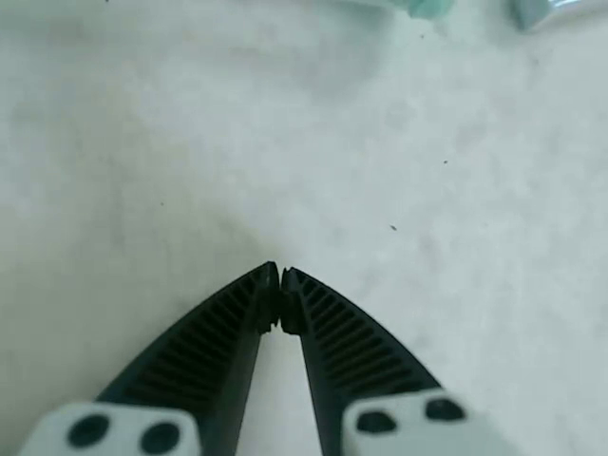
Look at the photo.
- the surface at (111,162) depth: 14.6 centimeters
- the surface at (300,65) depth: 14.9 centimeters
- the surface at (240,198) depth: 14.5 centimeters
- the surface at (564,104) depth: 14.8 centimeters
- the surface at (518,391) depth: 14.1 centimeters
